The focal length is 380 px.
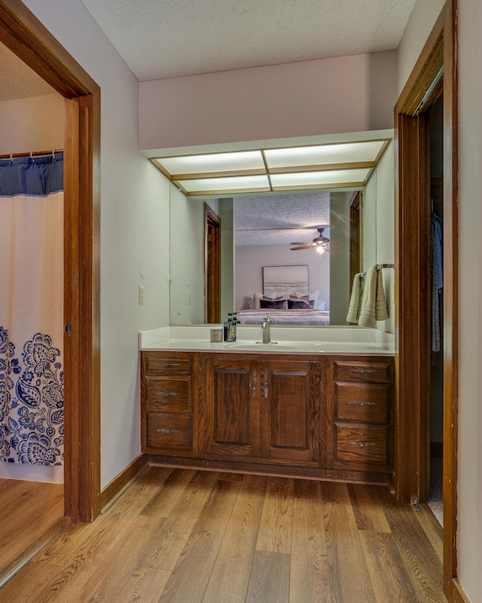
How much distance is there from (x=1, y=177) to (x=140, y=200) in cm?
86

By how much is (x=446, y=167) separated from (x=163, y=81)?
1906 mm

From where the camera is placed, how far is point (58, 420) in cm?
228

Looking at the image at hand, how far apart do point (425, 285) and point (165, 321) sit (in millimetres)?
1851

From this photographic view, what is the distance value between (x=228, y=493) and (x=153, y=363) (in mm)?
931

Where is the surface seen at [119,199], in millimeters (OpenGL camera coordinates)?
(-726, 608, -2229)

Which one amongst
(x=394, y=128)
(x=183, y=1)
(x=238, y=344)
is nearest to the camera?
(x=183, y=1)

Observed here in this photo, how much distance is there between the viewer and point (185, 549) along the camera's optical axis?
164 centimetres

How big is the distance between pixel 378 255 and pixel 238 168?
1.22m

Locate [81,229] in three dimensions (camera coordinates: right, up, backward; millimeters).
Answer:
(-819, 368, -1913)

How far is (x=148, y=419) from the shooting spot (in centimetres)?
250

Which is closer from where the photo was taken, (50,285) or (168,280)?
(50,285)

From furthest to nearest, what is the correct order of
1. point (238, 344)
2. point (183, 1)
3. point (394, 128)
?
point (238, 344) → point (394, 128) → point (183, 1)

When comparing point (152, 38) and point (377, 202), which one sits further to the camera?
point (377, 202)

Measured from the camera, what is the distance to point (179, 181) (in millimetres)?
3015

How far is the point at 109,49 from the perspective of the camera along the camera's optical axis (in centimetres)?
211

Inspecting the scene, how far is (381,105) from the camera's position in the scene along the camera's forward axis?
2.26 meters

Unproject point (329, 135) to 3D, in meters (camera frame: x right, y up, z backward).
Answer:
(0.53, 1.00, -2.30)

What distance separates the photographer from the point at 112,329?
2.13 meters

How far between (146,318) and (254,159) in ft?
4.49

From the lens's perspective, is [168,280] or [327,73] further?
[168,280]

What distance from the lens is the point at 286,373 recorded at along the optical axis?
91.9 inches

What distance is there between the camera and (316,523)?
73.2 inches
